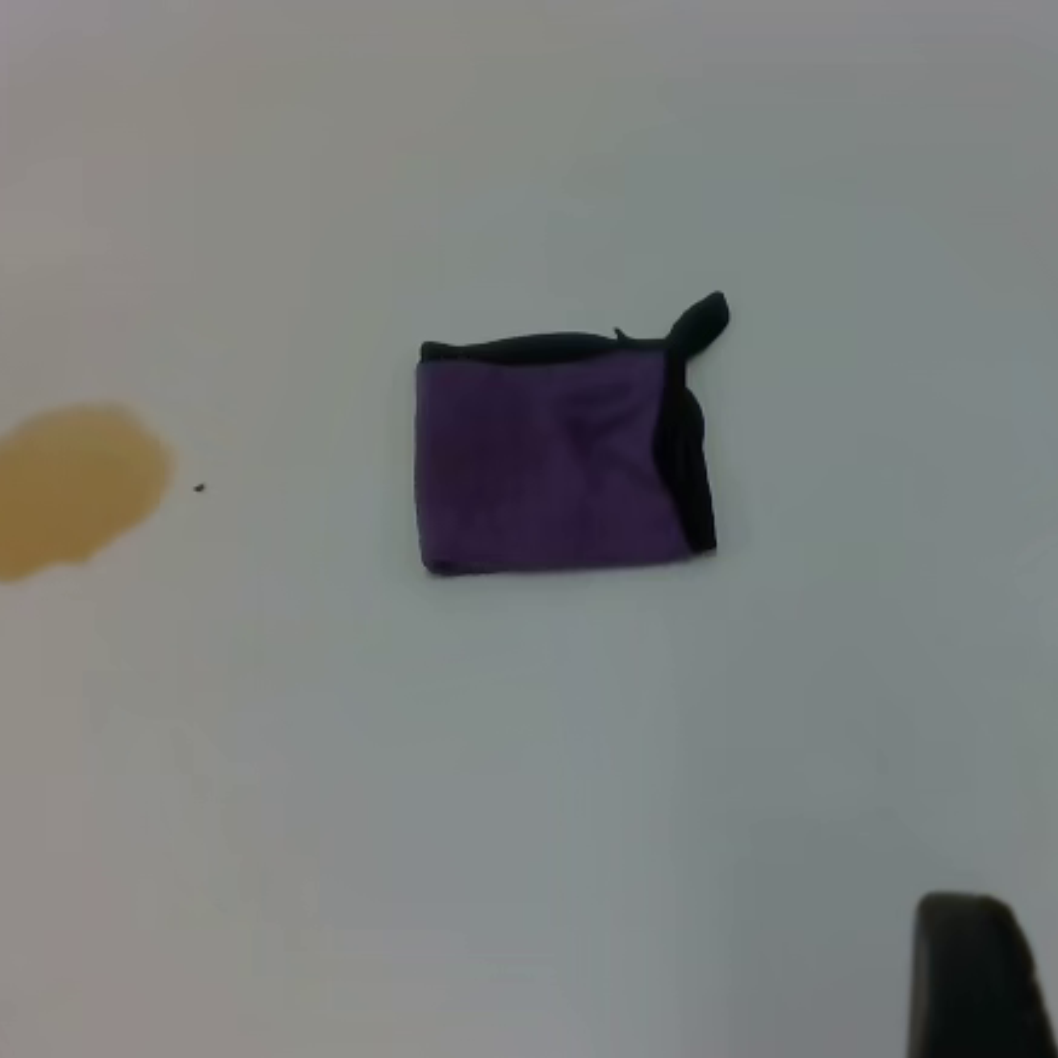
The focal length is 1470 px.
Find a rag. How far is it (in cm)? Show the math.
Location: (565, 456)
Opposite edges: (414, 447), (703, 428)
Size in pixels = √((703 − 414)² + (447 − 428)²) = 290 px
Real size ≈ 11.4 cm
Depth = focal length × real size ÷ size in pixels = 1470 × 11.4 ÷ 290 = 57.8 cm
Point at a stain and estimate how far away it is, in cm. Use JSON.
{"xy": [54, 492], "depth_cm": 58.2}
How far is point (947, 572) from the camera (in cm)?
55.1
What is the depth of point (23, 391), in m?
0.61
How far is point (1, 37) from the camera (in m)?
0.73
